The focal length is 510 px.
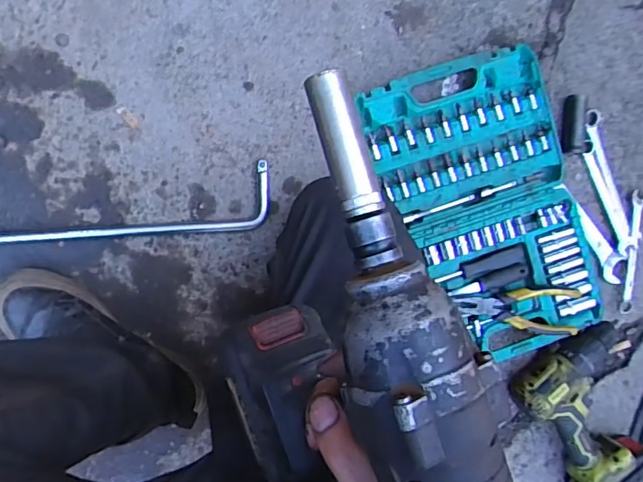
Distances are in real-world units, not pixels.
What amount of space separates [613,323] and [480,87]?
0.36 m

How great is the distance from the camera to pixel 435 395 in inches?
7.98

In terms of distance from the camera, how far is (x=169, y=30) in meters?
0.64

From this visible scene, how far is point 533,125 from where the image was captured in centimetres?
66.1

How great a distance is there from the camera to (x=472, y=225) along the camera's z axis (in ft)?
2.22

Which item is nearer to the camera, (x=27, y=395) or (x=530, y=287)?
(x=27, y=395)

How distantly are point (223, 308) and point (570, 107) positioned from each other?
534 mm

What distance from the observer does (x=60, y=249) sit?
0.66 meters

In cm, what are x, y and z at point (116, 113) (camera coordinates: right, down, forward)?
(-25.6, -15.9, 64.3)

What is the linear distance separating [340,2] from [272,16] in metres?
0.09

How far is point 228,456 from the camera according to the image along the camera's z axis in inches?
15.94

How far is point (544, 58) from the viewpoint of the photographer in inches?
27.20

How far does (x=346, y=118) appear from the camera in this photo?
0.23 m

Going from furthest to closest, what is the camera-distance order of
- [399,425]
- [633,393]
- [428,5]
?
[633,393], [428,5], [399,425]

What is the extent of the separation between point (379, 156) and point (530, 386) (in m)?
0.37

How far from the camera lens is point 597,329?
0.69 meters

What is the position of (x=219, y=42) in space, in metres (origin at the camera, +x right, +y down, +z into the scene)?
(-0.128, -0.249, 0.646)

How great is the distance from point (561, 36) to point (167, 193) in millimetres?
563

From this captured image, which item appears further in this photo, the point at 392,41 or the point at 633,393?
the point at 633,393

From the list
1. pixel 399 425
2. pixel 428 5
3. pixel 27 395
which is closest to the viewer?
pixel 399 425

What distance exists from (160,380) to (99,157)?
288mm

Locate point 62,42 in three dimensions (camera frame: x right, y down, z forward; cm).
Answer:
(-31.7, -24.3, 63.1)

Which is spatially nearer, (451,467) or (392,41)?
(451,467)
